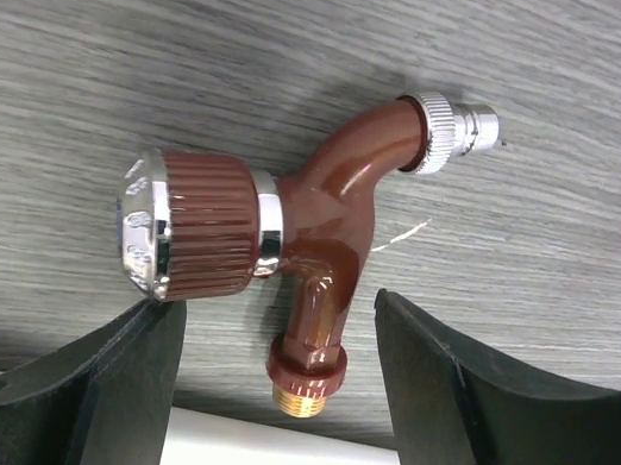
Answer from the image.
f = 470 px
Query: How far does point (487, 76) lie from the point of view of this shot?
(A) 268 millimeters
(B) 147 millimeters
(C) 81 millimeters
(D) 487 millimeters
Result: B
Query: What's the camera's distance to point (17, 140)?
(A) 236 millimeters
(B) 116 millimeters
Result: B
Query: Point (524, 113) vs point (154, 143): is the first one nearer the camera?
(A) No
(B) Yes
Result: A
Query: What depth would a depth sensor at the camera report for point (579, 335)?
(A) 158 millimeters
(B) 223 millimeters
Result: B
Query: What's the camera's distance to point (541, 201)?
(A) 748 millimeters
(B) 177 millimeters
(C) 463 millimeters
(D) 287 millimeters
Result: B
Query: How far is it from point (17, 140) over to point (579, 335)?
(A) 240 millimeters
(B) 139 millimeters
Result: A
